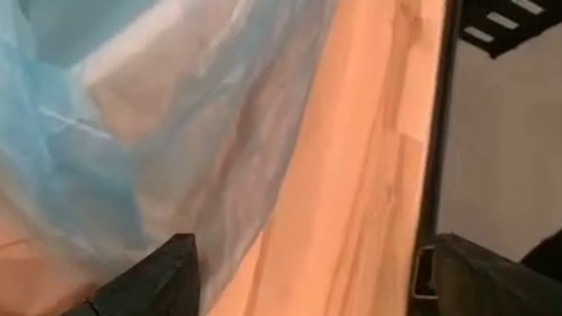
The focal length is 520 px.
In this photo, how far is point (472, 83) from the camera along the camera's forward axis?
152.9 cm

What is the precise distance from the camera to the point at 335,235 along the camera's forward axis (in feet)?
1.408

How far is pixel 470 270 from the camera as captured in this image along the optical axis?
87 millimetres

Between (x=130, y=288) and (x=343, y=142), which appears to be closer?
(x=130, y=288)

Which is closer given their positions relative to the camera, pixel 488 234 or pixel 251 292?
pixel 251 292

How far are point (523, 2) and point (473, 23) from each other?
2.78 inches

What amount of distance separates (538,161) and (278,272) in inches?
55.32

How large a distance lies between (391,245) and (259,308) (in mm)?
132

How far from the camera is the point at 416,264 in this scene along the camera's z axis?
0.444m

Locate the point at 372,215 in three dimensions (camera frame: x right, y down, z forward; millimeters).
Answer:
(79, 50, 448)

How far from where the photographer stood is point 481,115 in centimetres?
151.5

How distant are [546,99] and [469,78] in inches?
12.43

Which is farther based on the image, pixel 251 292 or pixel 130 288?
pixel 251 292

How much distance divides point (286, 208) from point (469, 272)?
332 millimetres

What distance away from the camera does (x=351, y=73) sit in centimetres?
47.6

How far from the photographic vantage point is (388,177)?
46.3 cm

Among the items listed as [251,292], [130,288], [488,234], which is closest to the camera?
[130,288]

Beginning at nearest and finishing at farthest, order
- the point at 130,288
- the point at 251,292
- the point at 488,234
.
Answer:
the point at 130,288
the point at 251,292
the point at 488,234

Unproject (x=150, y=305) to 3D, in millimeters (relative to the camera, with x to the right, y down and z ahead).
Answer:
(-18, 21, 71)

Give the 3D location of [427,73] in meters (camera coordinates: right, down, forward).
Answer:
(0.145, -0.083, 0.511)

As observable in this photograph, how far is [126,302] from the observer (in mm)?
71

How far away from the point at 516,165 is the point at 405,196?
3.957 feet

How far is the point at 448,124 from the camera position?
50.8cm
